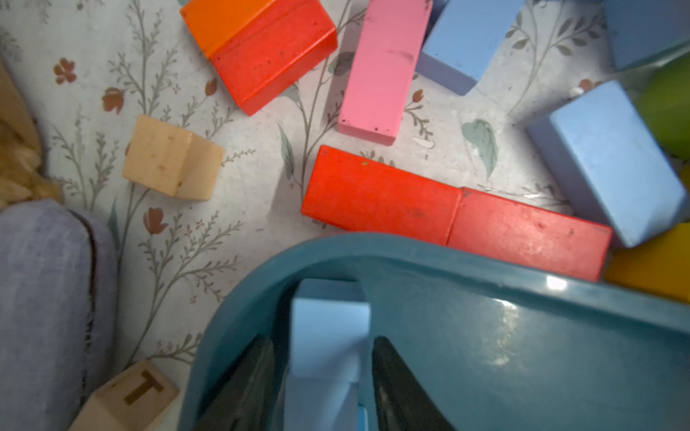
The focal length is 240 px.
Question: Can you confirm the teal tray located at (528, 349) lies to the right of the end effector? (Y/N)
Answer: Y

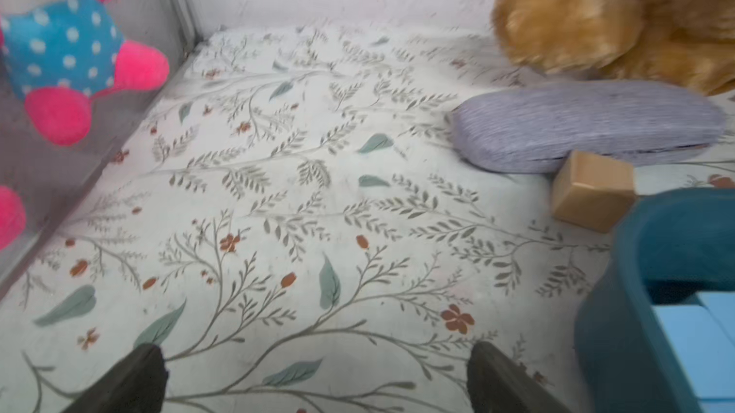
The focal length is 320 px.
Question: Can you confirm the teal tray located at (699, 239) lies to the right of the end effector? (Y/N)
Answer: Y

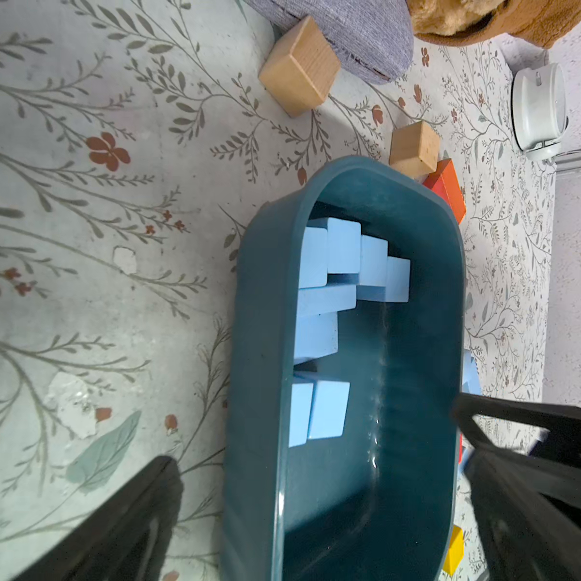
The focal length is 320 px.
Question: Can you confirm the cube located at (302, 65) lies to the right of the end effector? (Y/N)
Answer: N

